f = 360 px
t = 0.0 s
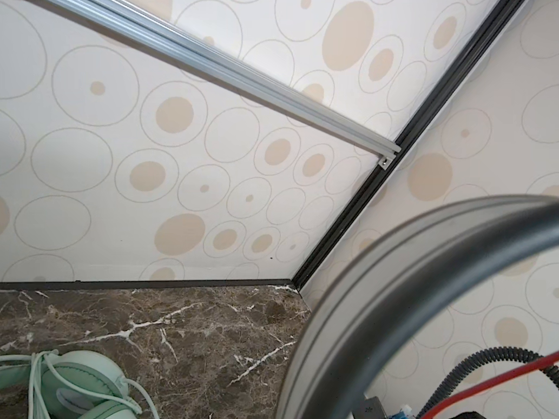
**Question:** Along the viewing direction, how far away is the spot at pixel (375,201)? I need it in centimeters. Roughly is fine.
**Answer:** 94 cm

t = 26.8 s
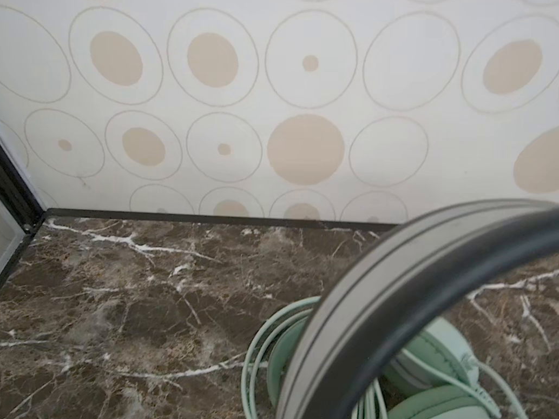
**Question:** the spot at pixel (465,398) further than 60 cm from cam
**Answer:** no

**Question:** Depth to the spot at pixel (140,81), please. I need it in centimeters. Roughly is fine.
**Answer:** 45 cm

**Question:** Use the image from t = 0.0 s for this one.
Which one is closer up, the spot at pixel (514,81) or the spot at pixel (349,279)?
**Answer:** the spot at pixel (349,279)

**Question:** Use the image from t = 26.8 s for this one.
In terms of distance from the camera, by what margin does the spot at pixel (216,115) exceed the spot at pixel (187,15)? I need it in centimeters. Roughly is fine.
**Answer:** 7 cm

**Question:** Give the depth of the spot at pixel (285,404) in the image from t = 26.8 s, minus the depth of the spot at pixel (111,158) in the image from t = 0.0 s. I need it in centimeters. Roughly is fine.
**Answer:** -48 cm

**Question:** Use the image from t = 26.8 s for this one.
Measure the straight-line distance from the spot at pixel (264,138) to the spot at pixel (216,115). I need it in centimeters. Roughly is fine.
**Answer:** 7 cm

